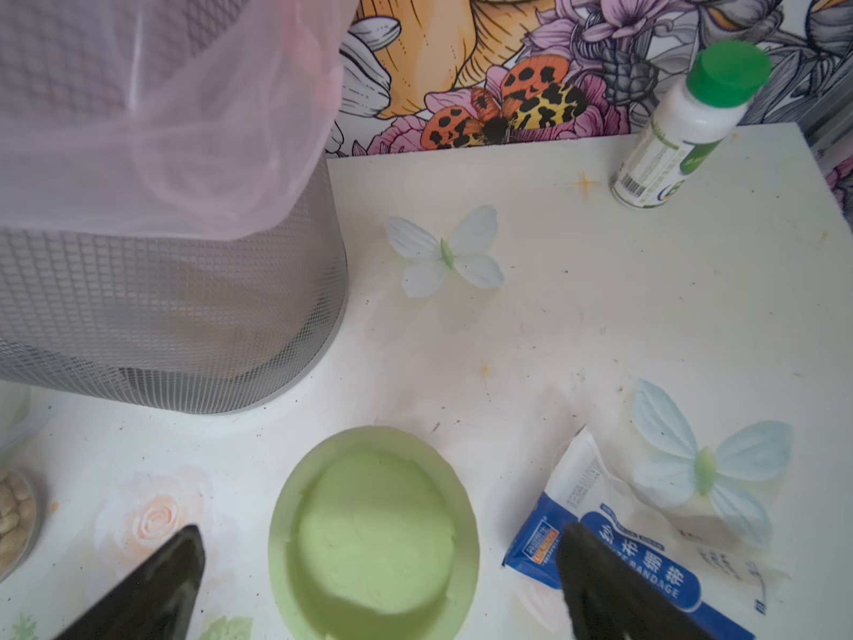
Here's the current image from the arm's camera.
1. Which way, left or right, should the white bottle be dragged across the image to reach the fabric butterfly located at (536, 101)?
left
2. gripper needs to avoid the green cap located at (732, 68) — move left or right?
left
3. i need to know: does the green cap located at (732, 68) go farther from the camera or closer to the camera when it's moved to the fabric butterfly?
farther
